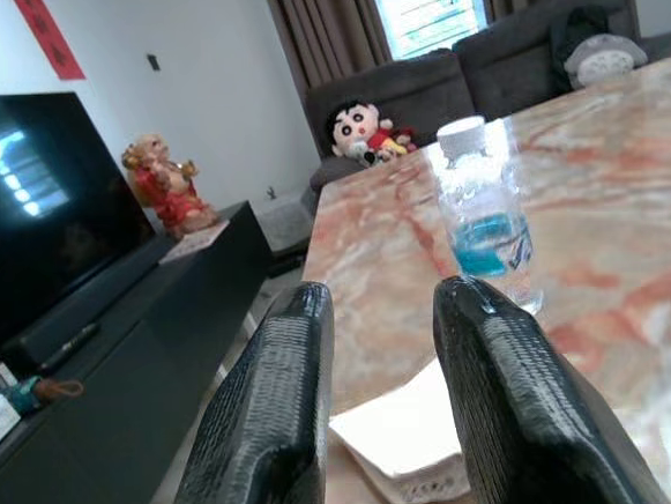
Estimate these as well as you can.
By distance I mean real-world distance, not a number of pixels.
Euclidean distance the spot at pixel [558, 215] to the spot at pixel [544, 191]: 71 mm.
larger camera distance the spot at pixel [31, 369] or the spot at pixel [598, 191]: The spot at pixel [31, 369].
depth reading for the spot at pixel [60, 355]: 997 mm.
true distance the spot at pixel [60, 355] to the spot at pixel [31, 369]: 62 mm.
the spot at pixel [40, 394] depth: 843 mm.
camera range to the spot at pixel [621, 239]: 357 mm.
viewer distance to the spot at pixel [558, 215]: 435 mm.
